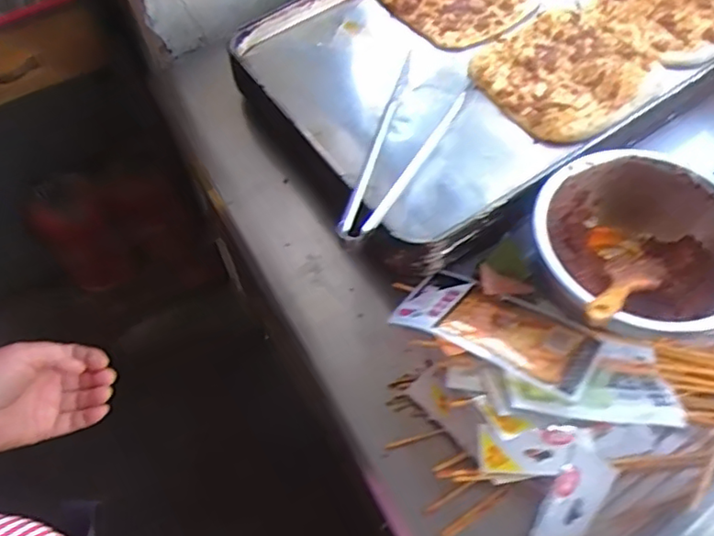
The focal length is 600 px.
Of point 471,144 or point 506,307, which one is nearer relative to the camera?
point 506,307

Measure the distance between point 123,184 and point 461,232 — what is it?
0.742 m

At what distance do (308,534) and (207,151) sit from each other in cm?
93.4

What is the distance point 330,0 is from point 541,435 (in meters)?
0.593

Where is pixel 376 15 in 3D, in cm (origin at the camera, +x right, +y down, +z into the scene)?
(2.6, -33.7, 78.7)

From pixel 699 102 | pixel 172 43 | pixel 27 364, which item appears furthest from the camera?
pixel 172 43

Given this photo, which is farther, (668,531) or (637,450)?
(637,450)

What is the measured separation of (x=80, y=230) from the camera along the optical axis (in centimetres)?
115.7

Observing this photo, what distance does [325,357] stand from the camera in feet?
2.153

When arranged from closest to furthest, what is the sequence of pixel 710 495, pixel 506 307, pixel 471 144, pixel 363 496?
pixel 710 495
pixel 506 307
pixel 471 144
pixel 363 496

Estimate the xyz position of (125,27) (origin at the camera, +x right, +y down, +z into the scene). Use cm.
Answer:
(-36.4, -37.7, 90.6)

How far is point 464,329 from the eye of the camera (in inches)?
21.47

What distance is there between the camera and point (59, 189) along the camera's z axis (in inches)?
43.29

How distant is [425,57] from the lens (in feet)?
2.305

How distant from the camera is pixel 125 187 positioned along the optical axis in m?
1.095

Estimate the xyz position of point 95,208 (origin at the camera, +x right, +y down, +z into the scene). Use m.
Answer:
(-0.507, -0.115, 1.133)

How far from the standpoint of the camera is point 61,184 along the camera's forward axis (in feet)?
3.600

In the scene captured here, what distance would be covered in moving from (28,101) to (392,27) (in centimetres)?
59.0

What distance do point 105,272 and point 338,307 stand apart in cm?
77.6

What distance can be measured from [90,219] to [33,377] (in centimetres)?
74.2

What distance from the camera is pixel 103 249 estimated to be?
1191 millimetres

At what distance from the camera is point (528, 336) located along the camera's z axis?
1.841 ft

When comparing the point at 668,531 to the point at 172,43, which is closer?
the point at 668,531
